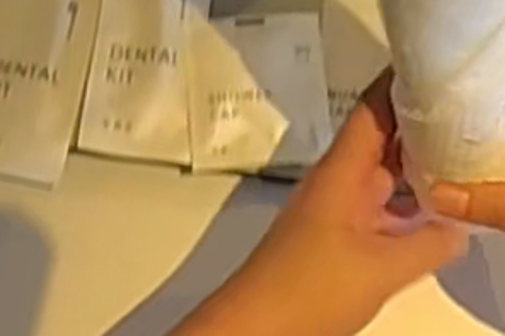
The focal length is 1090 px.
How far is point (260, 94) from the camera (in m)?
0.562
